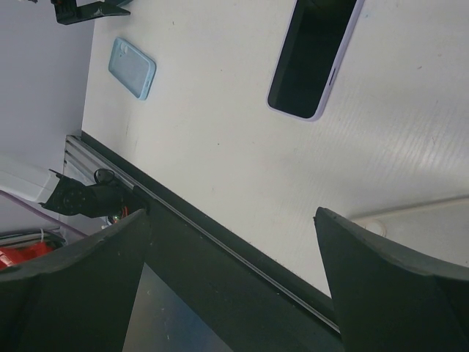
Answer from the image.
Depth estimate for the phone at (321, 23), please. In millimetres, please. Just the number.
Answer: 307
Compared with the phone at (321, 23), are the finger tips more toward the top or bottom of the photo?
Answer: bottom
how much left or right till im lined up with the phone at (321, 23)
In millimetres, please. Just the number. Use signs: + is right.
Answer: +94
